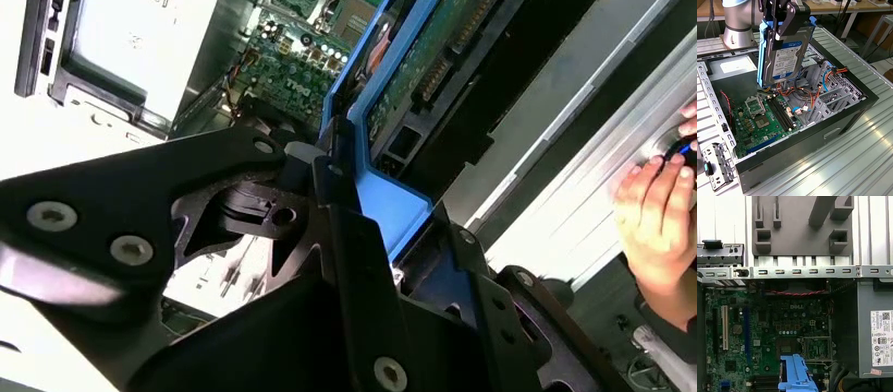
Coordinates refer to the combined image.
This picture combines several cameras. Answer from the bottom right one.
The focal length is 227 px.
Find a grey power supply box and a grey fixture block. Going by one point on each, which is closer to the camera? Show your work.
Grey power supply box: at (885, 330), depth ≈ 31.5 cm
Grey fixture block: at (801, 218), depth ≈ 46.5 cm
Compare the depths: 31.5 < 46.5
Answer: grey power supply box
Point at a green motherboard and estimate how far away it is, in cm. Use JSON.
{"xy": [766, 338], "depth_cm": 45.0}
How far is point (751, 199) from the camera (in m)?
0.469
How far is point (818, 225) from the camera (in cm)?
46.5
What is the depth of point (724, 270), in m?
0.293
